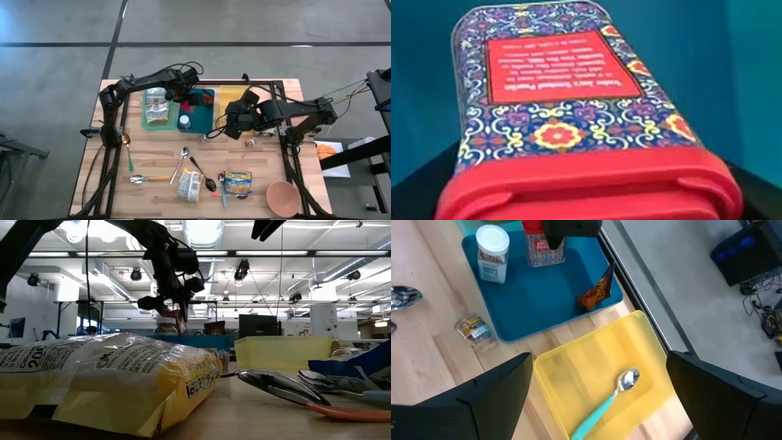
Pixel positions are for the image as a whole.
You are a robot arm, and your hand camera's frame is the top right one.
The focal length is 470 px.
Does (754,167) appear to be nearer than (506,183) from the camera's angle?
No

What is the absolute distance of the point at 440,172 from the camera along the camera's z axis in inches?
3.30

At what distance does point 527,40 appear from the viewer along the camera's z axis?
0.337 feet

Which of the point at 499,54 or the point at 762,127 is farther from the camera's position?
the point at 762,127

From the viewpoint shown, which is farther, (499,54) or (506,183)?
(499,54)

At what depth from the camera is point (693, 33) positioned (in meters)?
0.237

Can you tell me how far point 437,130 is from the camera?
20.6 cm

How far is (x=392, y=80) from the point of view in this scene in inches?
7.52

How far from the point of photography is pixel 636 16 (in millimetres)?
223

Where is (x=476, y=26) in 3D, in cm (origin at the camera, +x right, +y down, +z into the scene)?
(-2.7, -2.0, 11.0)

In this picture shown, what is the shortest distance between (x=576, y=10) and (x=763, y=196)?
0.066 m

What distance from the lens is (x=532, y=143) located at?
0.071 metres

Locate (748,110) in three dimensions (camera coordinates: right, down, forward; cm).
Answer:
(8.4, 0.0, 25.7)

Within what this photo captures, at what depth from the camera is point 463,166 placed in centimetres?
6.7

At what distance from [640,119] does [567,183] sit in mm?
19

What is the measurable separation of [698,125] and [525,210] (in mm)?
202

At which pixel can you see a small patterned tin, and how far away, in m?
(570, 94), 0.084 m

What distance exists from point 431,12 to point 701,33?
0.132 metres
